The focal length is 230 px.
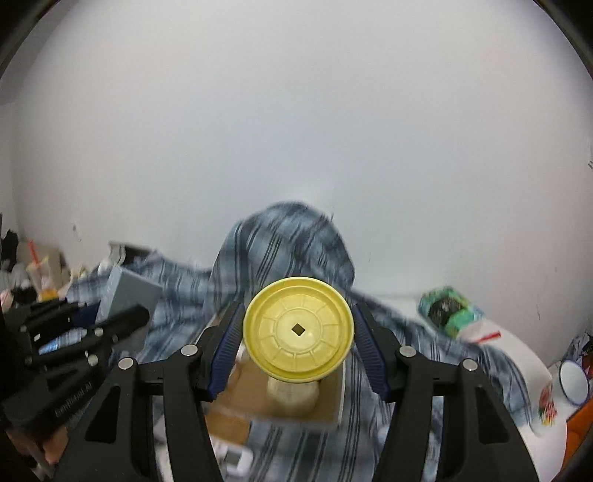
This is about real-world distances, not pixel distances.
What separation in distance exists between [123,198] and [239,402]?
0.634 metres

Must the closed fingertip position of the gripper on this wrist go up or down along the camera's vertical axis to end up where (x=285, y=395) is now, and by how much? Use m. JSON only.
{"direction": "down", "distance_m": 0.153}

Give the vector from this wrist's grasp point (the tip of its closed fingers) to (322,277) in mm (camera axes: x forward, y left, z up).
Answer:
(223, -40, -11)

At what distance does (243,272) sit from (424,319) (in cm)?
39.2

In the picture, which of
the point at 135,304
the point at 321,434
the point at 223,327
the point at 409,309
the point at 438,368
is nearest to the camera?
the point at 438,368

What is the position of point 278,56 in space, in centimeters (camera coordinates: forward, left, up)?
(34.8, 3.5, 39.5)

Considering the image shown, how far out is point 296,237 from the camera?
347 mm

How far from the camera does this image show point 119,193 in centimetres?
53.1

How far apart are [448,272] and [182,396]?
59.2cm

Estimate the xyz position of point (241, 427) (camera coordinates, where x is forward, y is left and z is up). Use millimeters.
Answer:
(225, 71, -236)

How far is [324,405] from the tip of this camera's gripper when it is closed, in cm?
23.2

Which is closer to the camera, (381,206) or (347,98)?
(347,98)

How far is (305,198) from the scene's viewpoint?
0.466 meters

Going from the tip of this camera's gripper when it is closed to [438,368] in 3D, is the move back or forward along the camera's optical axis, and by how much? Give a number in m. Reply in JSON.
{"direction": "back", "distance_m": 0.065}

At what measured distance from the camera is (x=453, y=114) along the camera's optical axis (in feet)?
1.092

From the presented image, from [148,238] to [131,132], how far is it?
12.52 inches

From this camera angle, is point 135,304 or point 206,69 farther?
point 206,69

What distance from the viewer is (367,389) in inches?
10.88

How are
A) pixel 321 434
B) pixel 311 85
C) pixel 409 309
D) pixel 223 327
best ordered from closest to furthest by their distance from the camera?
pixel 223 327
pixel 321 434
pixel 311 85
pixel 409 309

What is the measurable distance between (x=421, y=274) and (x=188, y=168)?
61.2 centimetres

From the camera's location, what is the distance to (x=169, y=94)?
40.4 cm

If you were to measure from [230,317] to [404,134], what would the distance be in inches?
17.89

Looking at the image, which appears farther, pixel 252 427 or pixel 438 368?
pixel 252 427

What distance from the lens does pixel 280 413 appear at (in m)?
0.245

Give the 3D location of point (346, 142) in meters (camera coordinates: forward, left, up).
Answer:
(0.408, -0.101, 0.206)

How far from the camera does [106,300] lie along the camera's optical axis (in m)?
0.120

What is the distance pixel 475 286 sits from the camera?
1.554 feet
